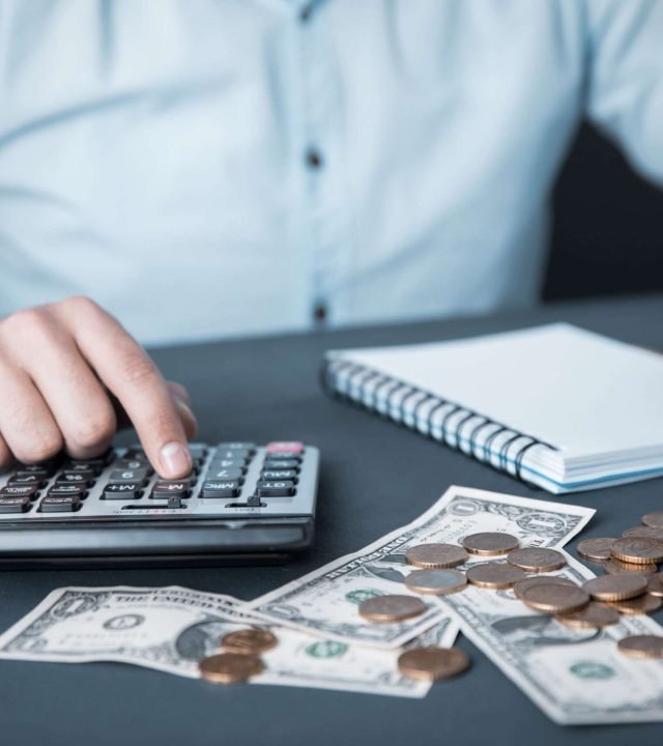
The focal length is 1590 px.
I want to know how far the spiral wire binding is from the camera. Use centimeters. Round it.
64 cm
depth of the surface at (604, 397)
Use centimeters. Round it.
66 cm
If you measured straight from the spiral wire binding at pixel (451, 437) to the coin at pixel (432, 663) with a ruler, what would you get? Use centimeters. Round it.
20 cm
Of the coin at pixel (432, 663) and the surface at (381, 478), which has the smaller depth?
the coin at pixel (432, 663)
